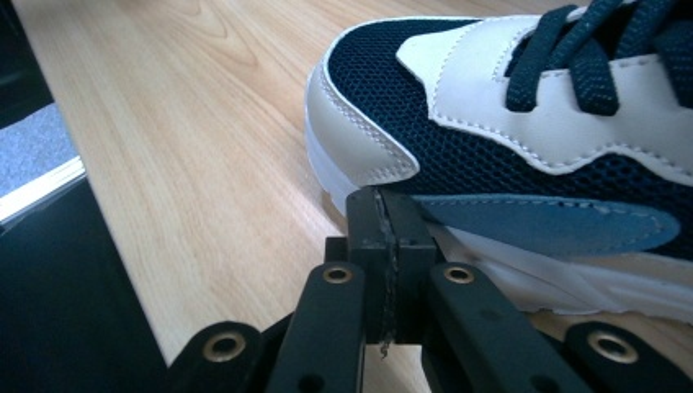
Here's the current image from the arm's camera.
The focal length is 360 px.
### From this vantage point, how far off is pixel column 141, row 35, in m?
0.228 metres

### Guess how far pixel column 572, row 300 is from the lens. [m]
0.087 metres

### Guess how far pixel column 345, row 146 is from the lens. [m]
0.114 metres

### So how far is pixel column 345, row 146 from pixel column 332, row 130, in m?
0.007 metres

